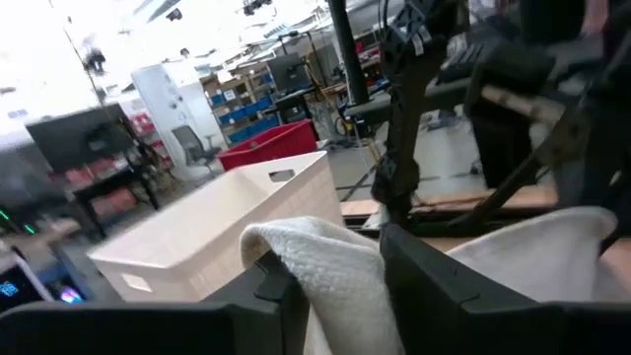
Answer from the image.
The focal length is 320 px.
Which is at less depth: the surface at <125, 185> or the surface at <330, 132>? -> The surface at <125, 185>
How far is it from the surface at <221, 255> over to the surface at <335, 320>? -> Approximately 35.0 cm
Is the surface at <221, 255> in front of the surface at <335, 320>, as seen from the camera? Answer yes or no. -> No
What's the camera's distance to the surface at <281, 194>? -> Approximately 50.0 cm
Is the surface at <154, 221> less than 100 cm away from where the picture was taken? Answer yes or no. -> Yes
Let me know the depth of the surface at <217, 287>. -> Approximately 40.3 cm
